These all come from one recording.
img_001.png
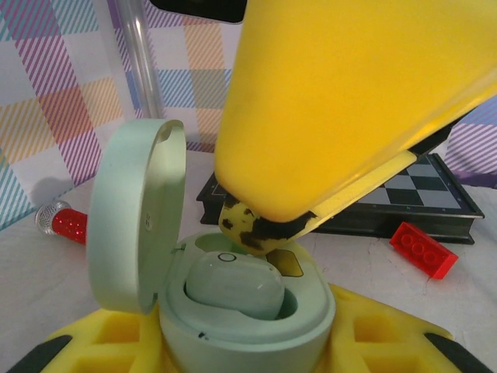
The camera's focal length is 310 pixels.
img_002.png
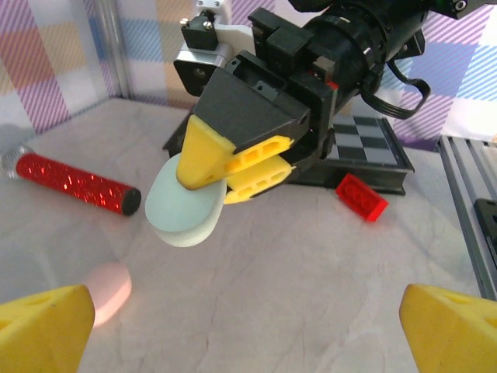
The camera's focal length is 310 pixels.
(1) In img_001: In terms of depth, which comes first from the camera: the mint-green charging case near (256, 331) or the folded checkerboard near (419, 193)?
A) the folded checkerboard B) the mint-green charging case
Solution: B
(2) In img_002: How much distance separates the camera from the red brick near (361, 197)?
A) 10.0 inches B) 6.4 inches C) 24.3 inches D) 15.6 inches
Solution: D
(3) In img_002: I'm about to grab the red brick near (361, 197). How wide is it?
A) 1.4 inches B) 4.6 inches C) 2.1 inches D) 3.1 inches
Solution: A
